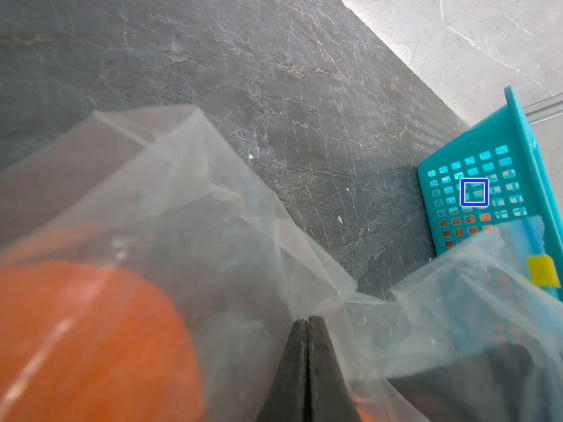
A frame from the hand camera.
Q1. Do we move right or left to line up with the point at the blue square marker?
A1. right

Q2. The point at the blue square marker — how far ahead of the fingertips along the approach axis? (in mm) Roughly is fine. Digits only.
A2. 152

